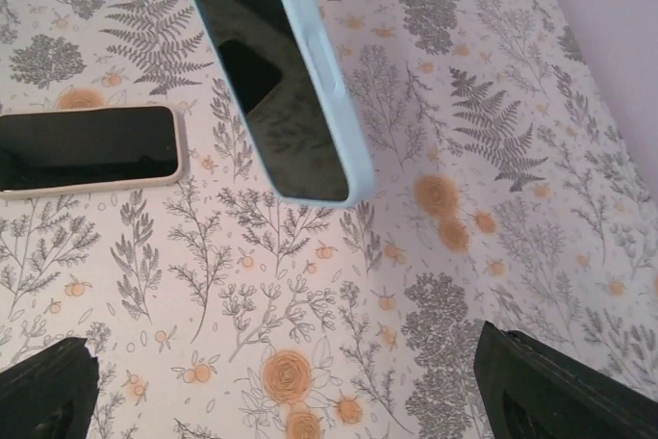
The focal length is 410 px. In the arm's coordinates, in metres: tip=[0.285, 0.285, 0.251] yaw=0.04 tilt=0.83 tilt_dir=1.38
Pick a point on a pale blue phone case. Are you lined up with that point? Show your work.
Pale blue phone case: at (308, 25)
Where the gripper would land, going straight down: (223, 364)
Gap right in the image ~ 0.006 m
Gap up in the image ~ 0.103 m
Image right, in the arm's axes = (cos(yaw), sin(yaw)) = (cos(0.04), sin(0.04)) = (0.999, 0.040)
Image up, in the arm's axes = (-sin(yaw), cos(yaw)) = (-0.040, 0.999)
Move = gap right * image right + gap up * image up = 0.006 * (0.999, 0.040) + 0.103 * (-0.040, 0.999) = (0.002, 0.103) m
Goal = tip + move = (0.285, 0.285) + (0.002, 0.103) = (0.287, 0.388) m
Length of the move = sqrt(0.002**2 + 0.103**2) = 0.103 m
Lined up (within 0.02 m)? 0.103 >= 0.02, so no
